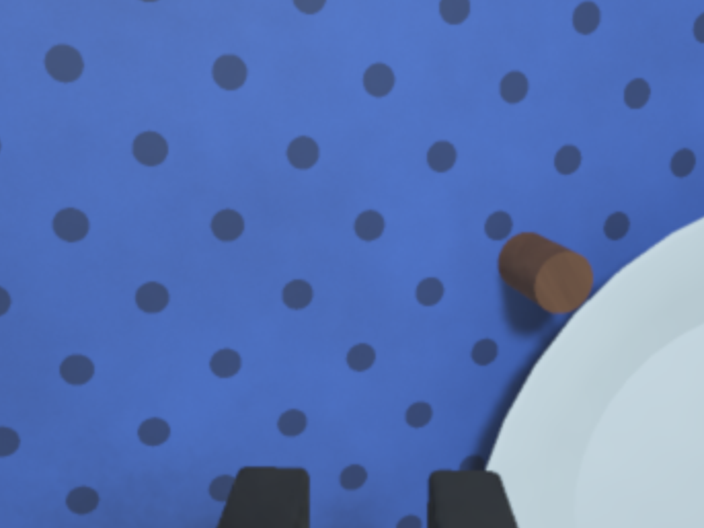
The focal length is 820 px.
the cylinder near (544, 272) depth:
9.1 inches
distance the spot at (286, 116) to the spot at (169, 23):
1.5 inches
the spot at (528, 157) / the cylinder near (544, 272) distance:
1.5 inches
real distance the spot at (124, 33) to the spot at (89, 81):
0.6 inches
